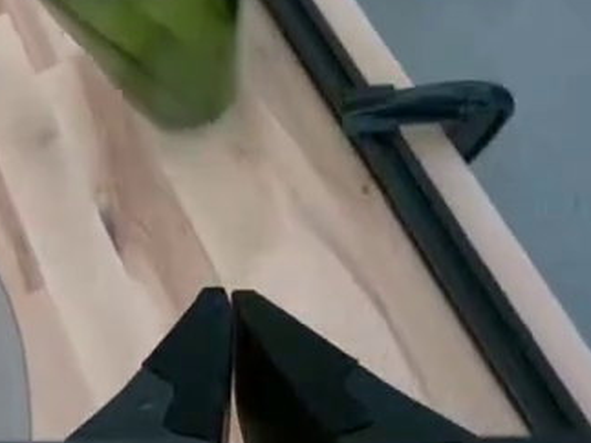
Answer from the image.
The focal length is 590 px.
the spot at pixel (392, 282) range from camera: 12 in
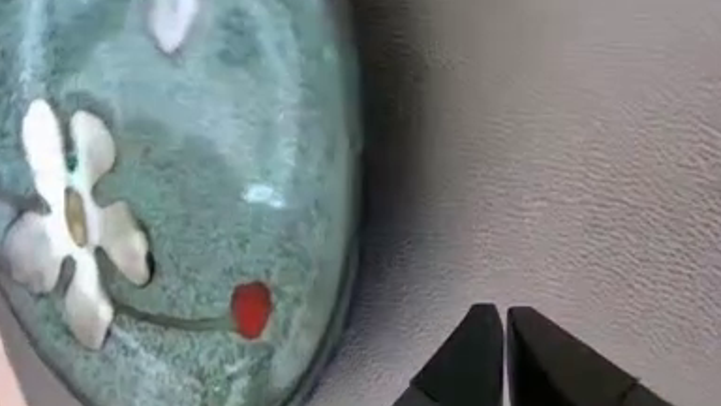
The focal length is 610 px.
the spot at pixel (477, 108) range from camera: 6 in
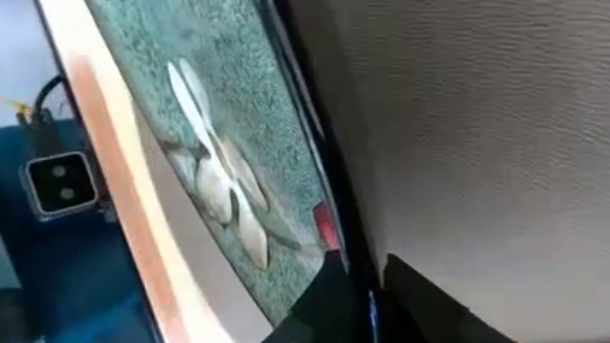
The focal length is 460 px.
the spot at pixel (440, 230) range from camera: 7 in
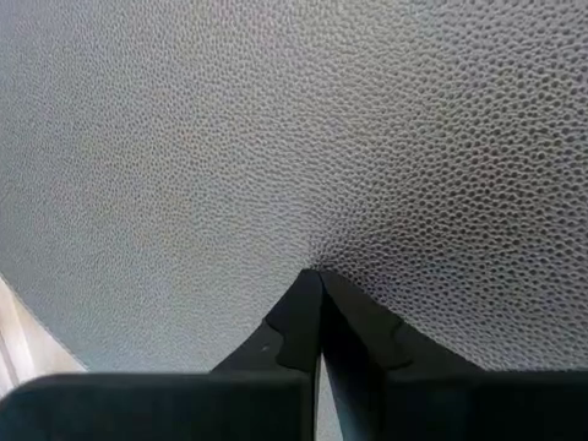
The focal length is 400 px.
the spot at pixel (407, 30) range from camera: 3 in
